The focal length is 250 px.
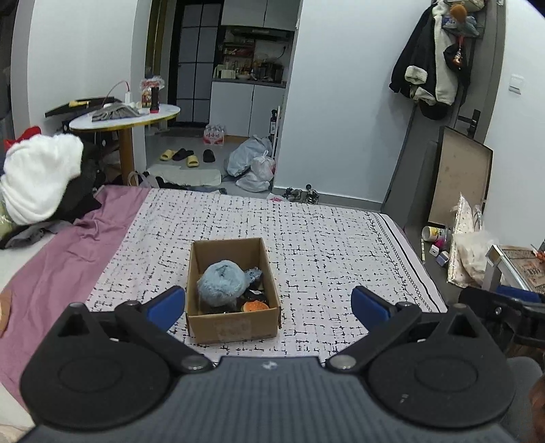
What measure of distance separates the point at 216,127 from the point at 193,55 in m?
1.208

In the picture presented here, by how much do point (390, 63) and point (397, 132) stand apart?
0.528 metres

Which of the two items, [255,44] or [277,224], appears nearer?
[277,224]

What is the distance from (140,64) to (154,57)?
1603mm

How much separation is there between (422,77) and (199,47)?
9.355 feet

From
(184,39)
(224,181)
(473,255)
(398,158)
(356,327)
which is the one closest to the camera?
(356,327)

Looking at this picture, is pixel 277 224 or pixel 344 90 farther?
pixel 344 90

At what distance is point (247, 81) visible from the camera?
2521 millimetres

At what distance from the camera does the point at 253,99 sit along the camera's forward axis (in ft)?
8.565

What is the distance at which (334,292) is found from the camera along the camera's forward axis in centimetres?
59.3

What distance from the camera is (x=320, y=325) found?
0.497 meters

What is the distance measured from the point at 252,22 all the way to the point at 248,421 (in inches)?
124.68

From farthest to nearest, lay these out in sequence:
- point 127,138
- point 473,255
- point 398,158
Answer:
point 398,158 → point 127,138 → point 473,255

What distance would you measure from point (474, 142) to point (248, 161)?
1570 mm

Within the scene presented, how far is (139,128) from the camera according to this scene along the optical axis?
1737 mm

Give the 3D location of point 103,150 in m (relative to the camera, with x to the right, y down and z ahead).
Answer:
(-1.061, -0.492, 1.321)

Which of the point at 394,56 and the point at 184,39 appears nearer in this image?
the point at 394,56

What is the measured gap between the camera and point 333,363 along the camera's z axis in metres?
0.061

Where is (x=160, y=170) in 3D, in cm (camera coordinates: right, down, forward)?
(-95.3, -50.4, 205.5)

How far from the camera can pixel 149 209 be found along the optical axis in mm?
785

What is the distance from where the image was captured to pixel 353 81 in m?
1.435

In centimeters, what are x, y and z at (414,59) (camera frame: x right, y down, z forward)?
(81.5, -93.9, 101.2)

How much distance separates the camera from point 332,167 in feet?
5.948
